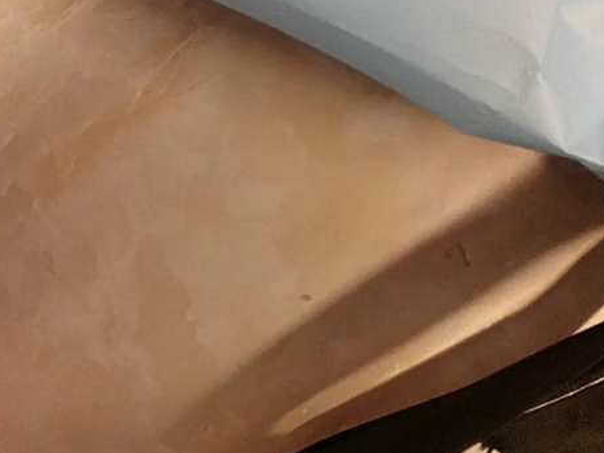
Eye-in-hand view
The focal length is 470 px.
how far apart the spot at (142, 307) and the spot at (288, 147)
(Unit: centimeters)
Approximately 5.0 cm.
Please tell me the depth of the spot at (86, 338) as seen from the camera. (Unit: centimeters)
Approximately 10.1 cm.
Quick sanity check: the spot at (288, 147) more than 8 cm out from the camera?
Yes.
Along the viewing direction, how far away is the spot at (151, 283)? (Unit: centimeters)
Approximately 10.3 cm.
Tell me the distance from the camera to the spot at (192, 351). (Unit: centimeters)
Approximately 10.0 cm.
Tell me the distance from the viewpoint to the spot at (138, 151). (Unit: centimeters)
Approximately 10.9 cm.
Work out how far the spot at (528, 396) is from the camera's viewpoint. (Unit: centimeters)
Approximately 9.2 cm.
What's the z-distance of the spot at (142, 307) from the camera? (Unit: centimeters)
Approximately 10.2 cm.
